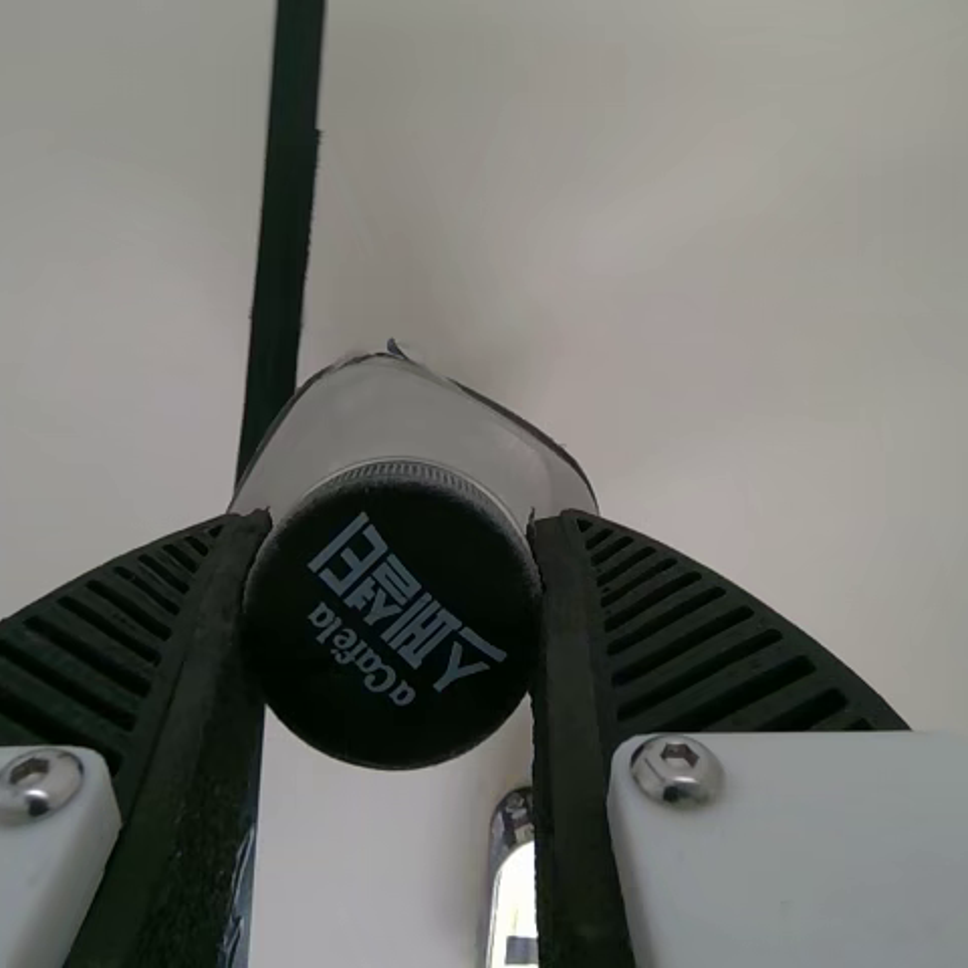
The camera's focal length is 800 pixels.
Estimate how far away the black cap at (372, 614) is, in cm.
9.9
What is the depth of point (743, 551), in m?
0.303
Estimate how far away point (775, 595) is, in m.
0.304
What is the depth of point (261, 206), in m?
0.291
